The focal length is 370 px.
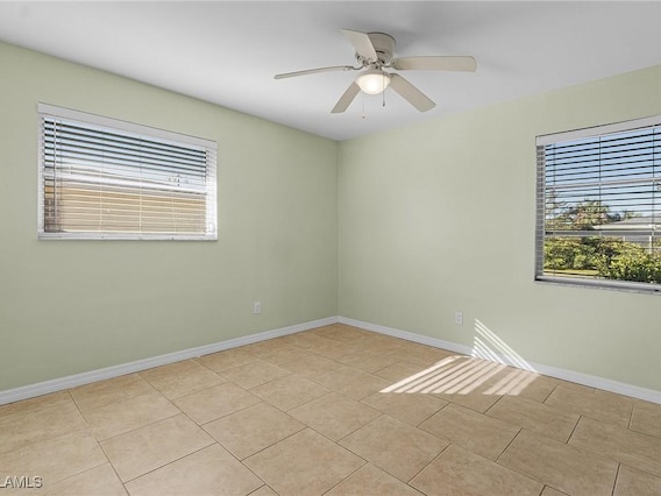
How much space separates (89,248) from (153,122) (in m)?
1.22

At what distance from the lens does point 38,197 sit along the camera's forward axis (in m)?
2.71

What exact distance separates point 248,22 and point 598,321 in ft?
11.2

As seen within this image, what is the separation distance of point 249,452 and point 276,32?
2.55 m

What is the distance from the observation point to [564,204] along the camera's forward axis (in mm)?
3184

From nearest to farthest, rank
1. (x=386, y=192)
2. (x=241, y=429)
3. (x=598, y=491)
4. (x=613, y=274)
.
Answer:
(x=598, y=491) → (x=241, y=429) → (x=613, y=274) → (x=386, y=192)

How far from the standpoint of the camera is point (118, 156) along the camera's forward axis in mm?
3111

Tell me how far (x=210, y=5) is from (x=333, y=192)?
3.01 m

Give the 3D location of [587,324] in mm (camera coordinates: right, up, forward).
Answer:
(2127, -632, 3021)

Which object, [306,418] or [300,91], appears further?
[300,91]

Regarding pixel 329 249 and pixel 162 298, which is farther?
pixel 329 249

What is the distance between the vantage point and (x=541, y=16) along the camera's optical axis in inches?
84.7

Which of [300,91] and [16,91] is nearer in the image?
[16,91]

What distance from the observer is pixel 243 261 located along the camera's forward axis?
4000mm

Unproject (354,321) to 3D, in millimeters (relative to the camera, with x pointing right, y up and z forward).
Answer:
(317, -981, 4864)

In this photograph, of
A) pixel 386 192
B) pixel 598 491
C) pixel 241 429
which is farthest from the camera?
pixel 386 192

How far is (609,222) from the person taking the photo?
2.95m

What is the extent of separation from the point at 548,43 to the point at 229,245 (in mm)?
3186

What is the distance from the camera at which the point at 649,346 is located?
272 cm

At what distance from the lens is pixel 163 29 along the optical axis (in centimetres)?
235

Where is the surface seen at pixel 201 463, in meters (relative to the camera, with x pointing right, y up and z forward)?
(-0.68, -1.14, 1.94)

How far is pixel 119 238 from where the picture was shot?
3.10 m

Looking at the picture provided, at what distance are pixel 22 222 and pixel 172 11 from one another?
1820mm
